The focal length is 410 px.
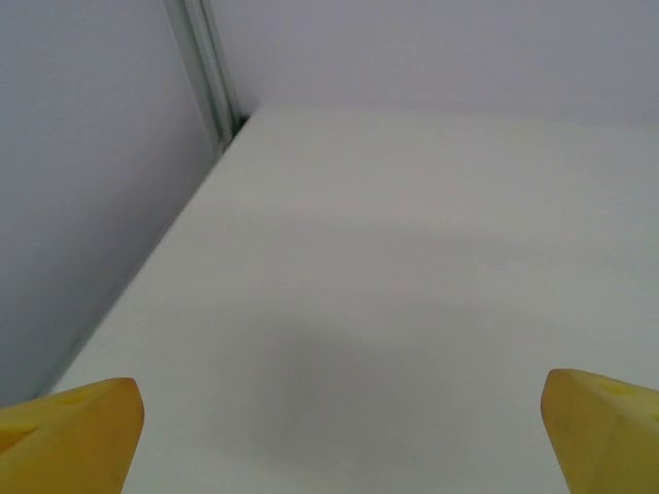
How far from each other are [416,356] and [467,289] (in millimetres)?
68

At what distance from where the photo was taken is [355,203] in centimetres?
36.4

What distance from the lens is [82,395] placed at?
0.268ft

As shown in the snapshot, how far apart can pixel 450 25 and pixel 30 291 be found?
1.668ft

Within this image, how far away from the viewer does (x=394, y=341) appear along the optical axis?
0.865 ft

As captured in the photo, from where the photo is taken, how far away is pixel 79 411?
7.5 cm

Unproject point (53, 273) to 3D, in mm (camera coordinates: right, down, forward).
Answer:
(-254, 24, 372)

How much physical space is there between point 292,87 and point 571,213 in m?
0.396

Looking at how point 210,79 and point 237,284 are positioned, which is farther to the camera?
point 210,79

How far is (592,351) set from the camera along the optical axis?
25.1 cm

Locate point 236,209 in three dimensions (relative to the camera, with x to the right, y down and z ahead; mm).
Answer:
(-82, -34, 367)

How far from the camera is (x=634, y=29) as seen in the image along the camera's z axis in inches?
16.27

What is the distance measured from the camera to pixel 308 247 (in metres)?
0.327

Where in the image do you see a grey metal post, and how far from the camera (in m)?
(206, 72), 0.535 m

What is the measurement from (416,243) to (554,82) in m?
0.308

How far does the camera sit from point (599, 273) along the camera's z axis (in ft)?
0.960

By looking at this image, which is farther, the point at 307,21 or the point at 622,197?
the point at 307,21

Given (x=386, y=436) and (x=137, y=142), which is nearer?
(x=386, y=436)
